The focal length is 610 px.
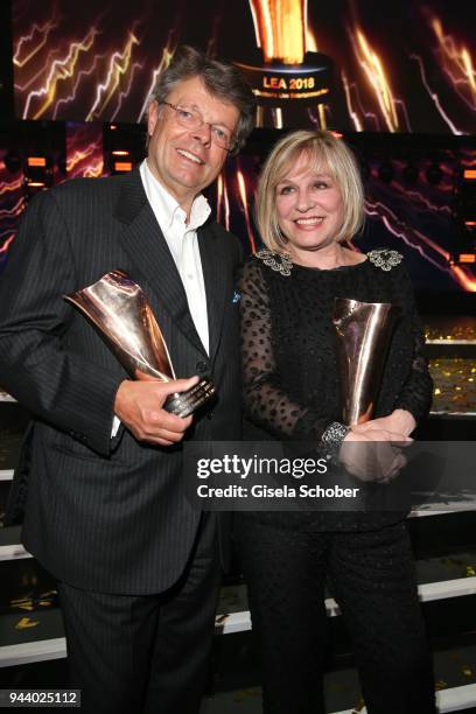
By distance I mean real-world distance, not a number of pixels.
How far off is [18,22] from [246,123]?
4038 mm

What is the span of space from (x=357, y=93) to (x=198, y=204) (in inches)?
171

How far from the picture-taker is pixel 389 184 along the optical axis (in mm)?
8531

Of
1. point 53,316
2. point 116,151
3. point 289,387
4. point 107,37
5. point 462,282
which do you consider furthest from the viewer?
point 462,282

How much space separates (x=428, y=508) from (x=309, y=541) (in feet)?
4.62

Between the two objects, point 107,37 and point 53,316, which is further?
point 107,37

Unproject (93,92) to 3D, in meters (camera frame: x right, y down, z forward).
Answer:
(-1.15, -2.11, 4.86)

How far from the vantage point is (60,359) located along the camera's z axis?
1.14 m

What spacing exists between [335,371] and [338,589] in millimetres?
507

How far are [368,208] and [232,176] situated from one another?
6.34ft

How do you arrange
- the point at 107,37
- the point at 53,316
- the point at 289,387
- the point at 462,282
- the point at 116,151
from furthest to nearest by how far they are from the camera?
the point at 462,282 > the point at 116,151 > the point at 107,37 > the point at 289,387 > the point at 53,316

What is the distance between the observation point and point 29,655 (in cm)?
199

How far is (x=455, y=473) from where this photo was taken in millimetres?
2912

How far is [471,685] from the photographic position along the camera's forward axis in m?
2.07

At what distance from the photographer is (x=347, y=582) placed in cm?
139

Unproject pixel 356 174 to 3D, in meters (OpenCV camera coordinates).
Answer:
(0.29, -0.45, 1.50)

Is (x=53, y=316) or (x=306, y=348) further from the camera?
(x=306, y=348)

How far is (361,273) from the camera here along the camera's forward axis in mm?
1492

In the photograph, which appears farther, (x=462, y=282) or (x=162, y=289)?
(x=462, y=282)

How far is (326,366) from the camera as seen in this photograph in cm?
138

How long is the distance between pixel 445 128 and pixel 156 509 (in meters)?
5.02

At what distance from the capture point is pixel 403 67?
203 inches

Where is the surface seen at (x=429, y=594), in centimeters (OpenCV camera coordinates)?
(73, 90, 231)
